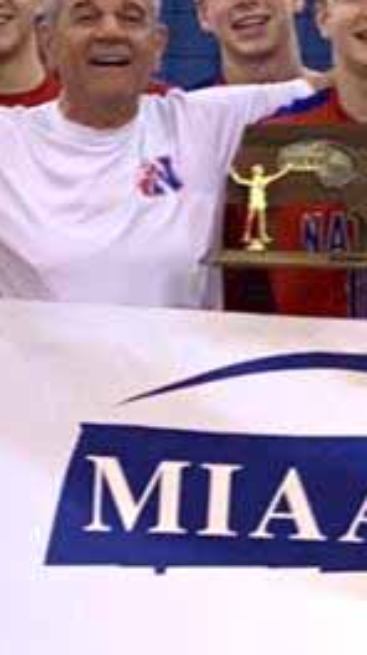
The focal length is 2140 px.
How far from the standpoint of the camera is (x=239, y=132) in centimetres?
416

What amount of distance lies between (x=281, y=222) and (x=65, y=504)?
0.69 meters

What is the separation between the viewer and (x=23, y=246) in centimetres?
398

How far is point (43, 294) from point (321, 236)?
0.53 m

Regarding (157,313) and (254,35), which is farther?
(254,35)

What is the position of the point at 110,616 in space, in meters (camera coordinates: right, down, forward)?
(-0.13, 0.51, 3.78)

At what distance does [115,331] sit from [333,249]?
469 millimetres

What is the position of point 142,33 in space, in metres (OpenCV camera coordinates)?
(-0.08, -0.56, 4.04)

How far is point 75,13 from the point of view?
13.2 feet

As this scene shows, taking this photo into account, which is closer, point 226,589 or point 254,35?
point 226,589

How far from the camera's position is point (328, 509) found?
383cm

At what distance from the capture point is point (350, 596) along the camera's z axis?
12.5 ft

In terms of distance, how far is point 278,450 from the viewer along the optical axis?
3.83m

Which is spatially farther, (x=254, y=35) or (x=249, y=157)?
(x=254, y=35)

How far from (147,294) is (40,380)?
285 mm

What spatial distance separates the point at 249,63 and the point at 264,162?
3.05 feet

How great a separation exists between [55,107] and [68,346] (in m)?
0.55

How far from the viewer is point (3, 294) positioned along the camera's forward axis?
160 inches

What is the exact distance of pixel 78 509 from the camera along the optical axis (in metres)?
3.81

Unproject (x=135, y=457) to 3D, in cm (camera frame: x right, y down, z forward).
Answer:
(-9, 23, 383)

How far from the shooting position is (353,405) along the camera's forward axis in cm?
385
